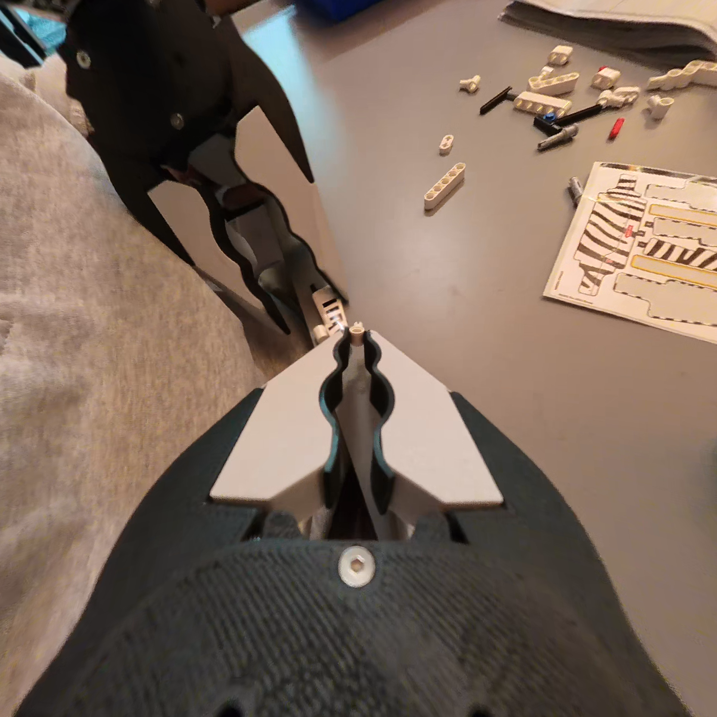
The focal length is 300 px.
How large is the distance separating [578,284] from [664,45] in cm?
20.9

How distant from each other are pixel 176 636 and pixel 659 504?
0.162 m

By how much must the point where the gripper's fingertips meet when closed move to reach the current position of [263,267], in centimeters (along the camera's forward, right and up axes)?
(7.1, -7.1, 5.3)

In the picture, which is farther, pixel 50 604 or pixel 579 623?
pixel 50 604

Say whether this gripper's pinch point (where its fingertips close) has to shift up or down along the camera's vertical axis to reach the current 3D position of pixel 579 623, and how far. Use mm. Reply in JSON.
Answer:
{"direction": "down", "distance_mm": 53}

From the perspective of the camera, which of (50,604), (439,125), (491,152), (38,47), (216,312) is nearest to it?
(50,604)

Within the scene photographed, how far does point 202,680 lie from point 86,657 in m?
0.020

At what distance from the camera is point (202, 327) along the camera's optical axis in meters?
0.158

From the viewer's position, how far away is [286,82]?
1.063 feet

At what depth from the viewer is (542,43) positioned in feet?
0.836

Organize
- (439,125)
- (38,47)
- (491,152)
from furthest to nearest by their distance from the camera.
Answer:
(38,47) → (439,125) → (491,152)

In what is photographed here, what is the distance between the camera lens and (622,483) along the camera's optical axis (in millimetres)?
122

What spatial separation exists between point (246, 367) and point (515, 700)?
0.506 feet

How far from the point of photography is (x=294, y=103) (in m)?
0.303

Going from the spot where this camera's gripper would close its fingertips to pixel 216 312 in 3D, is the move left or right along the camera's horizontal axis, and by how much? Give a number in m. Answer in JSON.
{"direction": "left", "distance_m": 0.077}

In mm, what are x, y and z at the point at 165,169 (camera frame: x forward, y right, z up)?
(160, -102, 101)

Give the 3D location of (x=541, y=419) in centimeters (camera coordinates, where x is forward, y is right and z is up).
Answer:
(13.8, 8.4, -2.8)

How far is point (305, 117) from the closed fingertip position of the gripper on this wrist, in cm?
26.0

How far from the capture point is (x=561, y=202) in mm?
185

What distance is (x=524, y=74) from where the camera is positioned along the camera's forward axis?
0.243m

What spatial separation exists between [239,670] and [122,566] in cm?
3.0

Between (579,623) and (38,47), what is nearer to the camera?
(579,623)

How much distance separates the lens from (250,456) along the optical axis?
0.073 metres

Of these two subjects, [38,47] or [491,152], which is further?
[38,47]

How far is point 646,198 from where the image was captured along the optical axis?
0.553 feet

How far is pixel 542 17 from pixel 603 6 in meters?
0.052

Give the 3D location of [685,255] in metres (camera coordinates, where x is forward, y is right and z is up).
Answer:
(0.153, 0.166, 0.052)
